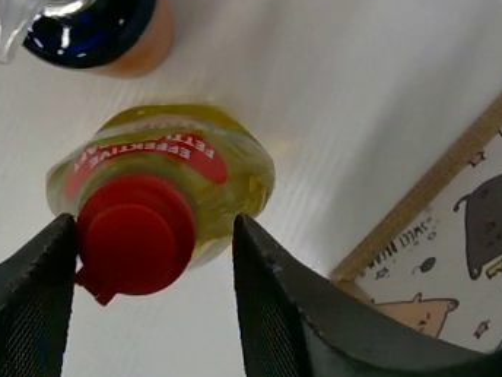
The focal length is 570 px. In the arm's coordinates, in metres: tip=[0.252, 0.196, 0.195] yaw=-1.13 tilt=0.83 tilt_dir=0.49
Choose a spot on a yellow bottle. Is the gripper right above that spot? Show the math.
Yellow bottle: at (156, 187)
Going straight down, the gripper lands at: (153, 222)
Offset right in the image ≈ 0.002 m
Offset up in the image ≈ 0.010 m
Image right, in the arm's axes = (cos(yaw), sin(yaw)) = (cos(-1.13), sin(-1.13)) = (0.427, -0.904)
Image up, in the arm's axes = (-sin(yaw), cos(yaw)) = (0.904, 0.427)
Move = offset right × image right + offset up × image up = 0.002 × (0.427, -0.904) + 0.010 × (0.904, 0.427) = (0.010, 0.002) m
New position = tip + move = (0.252, 0.196) + (0.010, 0.002) = (0.262, 0.198) m
Distance to move = √(0.010² + 0.002²) = 0.010 m
Lined up (within 0.02 m)? 0.010 < 0.02, so yes
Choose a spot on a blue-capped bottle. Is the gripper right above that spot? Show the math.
Blue-capped bottle: at (82, 0)
Going straight down, the gripper lands at: (153, 222)
Offset right in the image ≈ -0.023 m
Offset up in the image ≈ 0.062 m
Image right, in the arm's axes = (cos(yaw), sin(yaw)) = (cos(-1.13), sin(-1.13)) = (0.427, -0.904)
Image up, in the arm's axes = (-sin(yaw), cos(yaw)) = (0.904, 0.427)
Move = offset right × image right + offset up × image up = -0.023 × (0.427, -0.904) + 0.062 × (0.904, 0.427) = (0.046, 0.047) m
New position = tip + move = (0.252, 0.196) + (0.046, 0.047) = (0.298, 0.243) m
Distance to move = √(0.046² + 0.047²) = 0.066 m
Lined up (within 0.02 m)? 0.066 ≥ 0.02, so no
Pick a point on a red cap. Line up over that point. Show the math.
Red cap: at (136, 224)
Going straight down, the gripper lands at: (153, 222)
Offset right in the image ≈ -0.003 m
Offset up in the image ≈ 0.003 m
Image right, in the arm's axes = (cos(yaw), sin(yaw)) = (cos(-1.13), sin(-1.13)) = (0.427, -0.904)
Image up, in the arm's axes = (-sin(yaw), cos(yaw)) = (0.904, 0.427)
Move = offset right × image right + offset up × image up = -0.003 × (0.427, -0.904) + 0.003 × (0.904, 0.427) = (0.001, 0.004) m
New position = tip + move = (0.252, 0.196) + (0.001, 0.004) = (0.253, 0.200) m
Distance to move = √(0.001² + 0.004²) = 0.004 m
Lined up to begin with (within 0.02 m)? 0.004 < 0.02, so yes
